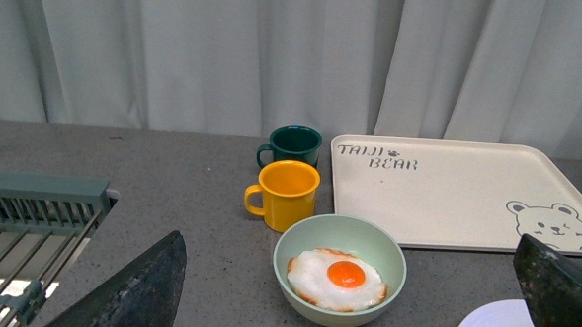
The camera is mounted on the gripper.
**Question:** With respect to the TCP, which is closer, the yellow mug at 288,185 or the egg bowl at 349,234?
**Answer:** the egg bowl

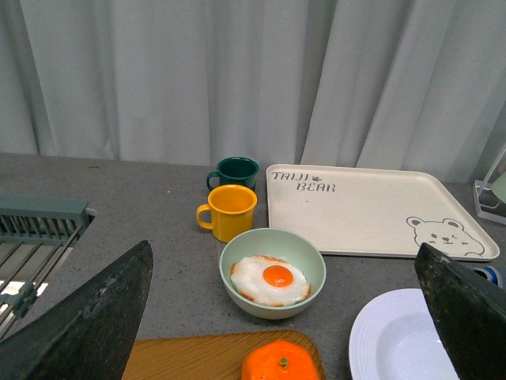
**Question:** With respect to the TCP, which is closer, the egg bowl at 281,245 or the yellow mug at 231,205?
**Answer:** the egg bowl

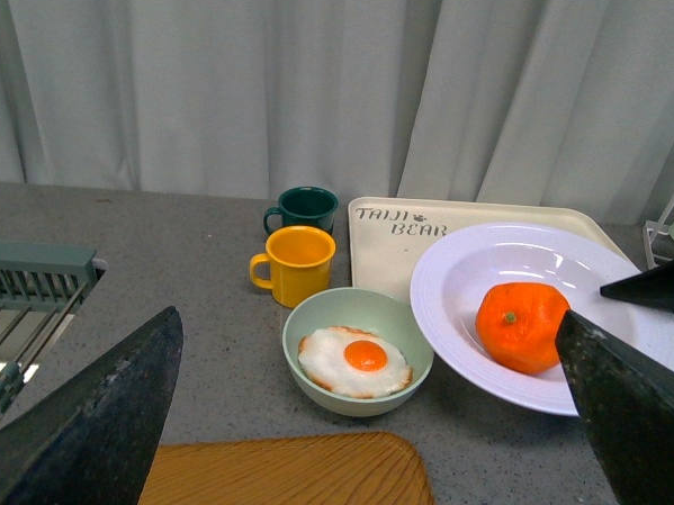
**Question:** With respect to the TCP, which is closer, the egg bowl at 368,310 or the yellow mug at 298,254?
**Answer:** the egg bowl

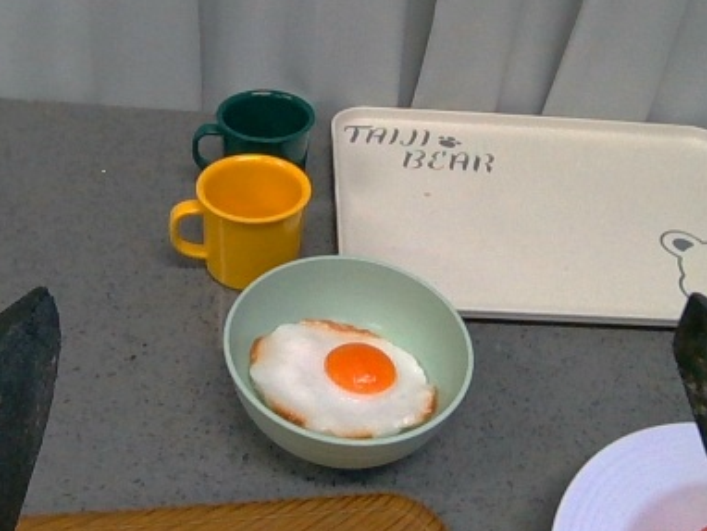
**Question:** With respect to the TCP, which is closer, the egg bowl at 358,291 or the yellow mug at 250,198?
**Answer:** the egg bowl

